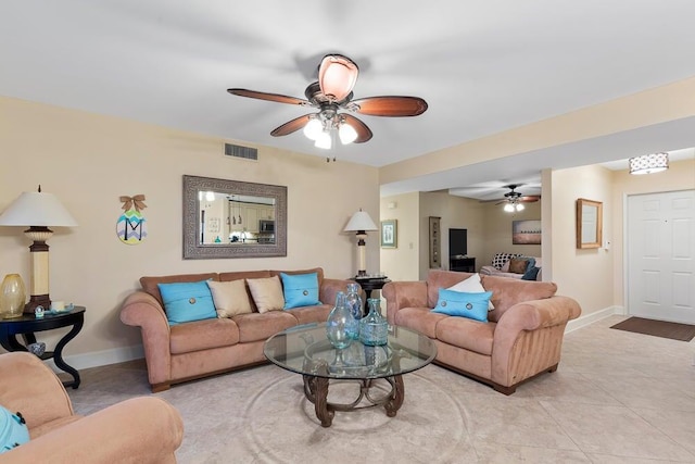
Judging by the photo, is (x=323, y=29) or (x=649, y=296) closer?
(x=323, y=29)

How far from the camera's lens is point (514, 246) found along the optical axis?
8.05 m

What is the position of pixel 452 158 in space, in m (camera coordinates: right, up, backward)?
(1.30, 0.92, -4.11)

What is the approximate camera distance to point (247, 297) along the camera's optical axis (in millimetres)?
3486

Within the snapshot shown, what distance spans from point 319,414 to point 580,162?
384cm

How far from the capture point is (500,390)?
104 inches

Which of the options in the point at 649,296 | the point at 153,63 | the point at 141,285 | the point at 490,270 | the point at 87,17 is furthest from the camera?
the point at 490,270

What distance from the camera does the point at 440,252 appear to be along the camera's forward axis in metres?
7.17

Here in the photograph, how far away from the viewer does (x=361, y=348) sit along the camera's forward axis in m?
2.35

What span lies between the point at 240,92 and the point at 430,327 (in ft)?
8.45

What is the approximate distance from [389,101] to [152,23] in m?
1.41

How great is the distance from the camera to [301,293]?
3688mm

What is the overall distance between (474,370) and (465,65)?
239cm

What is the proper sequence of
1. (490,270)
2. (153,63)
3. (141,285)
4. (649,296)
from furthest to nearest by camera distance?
(490,270), (649,296), (141,285), (153,63)

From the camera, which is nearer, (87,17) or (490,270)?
(87,17)

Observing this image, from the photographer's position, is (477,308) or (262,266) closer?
(477,308)

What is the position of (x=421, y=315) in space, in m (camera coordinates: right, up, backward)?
(0.75, -0.85, -3.35)

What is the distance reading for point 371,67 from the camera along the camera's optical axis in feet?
7.45

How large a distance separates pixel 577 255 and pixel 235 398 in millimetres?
4618

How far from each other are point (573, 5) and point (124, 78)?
9.58 feet

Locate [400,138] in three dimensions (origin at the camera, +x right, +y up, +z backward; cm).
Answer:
(61, 108, -381)

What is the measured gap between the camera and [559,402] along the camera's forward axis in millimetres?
2473

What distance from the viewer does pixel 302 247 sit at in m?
4.51
